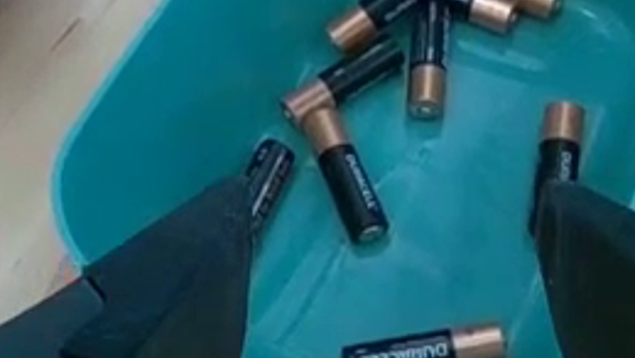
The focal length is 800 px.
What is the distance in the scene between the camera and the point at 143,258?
0.081m

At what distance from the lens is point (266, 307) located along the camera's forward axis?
26.8 centimetres

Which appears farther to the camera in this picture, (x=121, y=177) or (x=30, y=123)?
(x=30, y=123)

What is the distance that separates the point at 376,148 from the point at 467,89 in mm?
42

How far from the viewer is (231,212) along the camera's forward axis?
95mm

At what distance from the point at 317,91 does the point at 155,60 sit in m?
0.072

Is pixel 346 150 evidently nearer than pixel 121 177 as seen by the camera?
No

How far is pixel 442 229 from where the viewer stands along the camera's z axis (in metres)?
0.274

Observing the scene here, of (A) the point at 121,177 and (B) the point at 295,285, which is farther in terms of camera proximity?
(B) the point at 295,285

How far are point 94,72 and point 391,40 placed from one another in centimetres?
12.3

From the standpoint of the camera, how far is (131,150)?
0.234m

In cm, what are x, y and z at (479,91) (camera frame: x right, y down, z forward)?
(6.1, -3.3, 29.6)

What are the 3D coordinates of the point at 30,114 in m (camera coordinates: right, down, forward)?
(-0.115, -0.026, 0.318)

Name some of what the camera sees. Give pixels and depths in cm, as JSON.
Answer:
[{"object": "tray", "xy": [268, 28], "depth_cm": 28.0}]

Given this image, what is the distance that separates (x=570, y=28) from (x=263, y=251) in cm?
14.6

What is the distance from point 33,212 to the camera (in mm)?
297

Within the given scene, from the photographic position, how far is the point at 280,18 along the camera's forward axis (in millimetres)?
285

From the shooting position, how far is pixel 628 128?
276 millimetres
